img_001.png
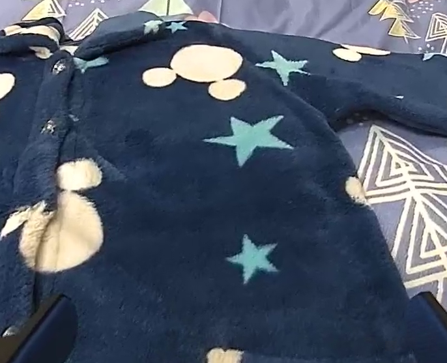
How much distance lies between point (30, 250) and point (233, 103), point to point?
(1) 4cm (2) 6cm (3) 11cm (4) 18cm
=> 4
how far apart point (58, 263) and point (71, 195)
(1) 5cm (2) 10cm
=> 1
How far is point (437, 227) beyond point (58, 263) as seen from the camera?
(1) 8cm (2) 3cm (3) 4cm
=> 3
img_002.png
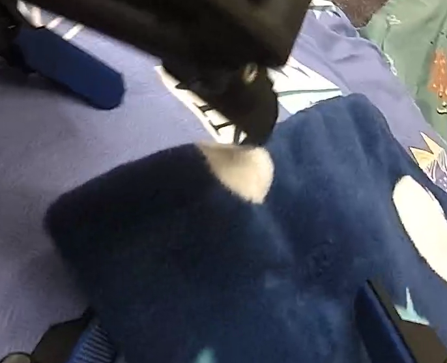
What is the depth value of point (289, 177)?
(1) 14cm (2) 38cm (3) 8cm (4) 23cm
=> 1
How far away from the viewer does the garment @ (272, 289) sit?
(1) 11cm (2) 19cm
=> 1
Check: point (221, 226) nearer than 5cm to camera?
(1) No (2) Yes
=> 1
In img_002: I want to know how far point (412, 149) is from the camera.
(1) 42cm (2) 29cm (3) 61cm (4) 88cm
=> 3
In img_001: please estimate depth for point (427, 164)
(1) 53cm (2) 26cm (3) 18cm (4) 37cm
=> 2
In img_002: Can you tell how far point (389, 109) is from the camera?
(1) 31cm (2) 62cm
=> 2
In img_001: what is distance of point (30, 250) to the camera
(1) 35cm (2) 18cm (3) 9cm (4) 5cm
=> 2
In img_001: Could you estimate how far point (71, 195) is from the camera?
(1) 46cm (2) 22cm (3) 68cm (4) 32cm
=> 2
